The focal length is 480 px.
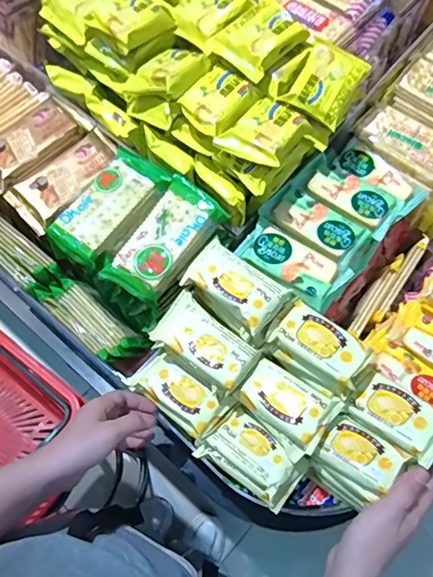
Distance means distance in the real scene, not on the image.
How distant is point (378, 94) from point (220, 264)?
1.150 ft

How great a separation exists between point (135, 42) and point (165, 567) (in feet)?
1.673

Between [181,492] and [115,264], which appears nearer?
[115,264]

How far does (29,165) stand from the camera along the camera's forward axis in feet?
1.820

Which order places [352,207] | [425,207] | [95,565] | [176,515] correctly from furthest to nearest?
[176,515] → [425,207] → [352,207] → [95,565]

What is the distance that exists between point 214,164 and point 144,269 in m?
0.129

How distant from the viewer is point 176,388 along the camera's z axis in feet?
1.661

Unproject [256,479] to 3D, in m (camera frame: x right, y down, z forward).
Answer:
(0.040, 0.192, 0.465)

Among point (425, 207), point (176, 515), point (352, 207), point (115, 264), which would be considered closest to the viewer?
point (115, 264)

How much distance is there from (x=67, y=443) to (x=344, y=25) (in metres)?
0.519

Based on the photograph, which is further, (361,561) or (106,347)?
(106,347)

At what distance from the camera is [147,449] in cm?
135.5

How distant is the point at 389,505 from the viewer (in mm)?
405

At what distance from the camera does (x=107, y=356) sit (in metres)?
0.543

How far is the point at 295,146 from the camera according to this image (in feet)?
1.649

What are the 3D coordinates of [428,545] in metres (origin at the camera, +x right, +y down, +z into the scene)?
(0.618, 0.748, 1.332)

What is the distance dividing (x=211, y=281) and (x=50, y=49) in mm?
362

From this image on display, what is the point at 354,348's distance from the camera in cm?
46.3

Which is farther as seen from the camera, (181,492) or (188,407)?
(181,492)

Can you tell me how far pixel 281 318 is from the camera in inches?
19.01

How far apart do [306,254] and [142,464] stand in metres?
1.050

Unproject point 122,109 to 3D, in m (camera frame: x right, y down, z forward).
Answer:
(-0.104, -0.193, 0.560)

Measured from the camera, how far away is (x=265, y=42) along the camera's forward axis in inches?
19.72
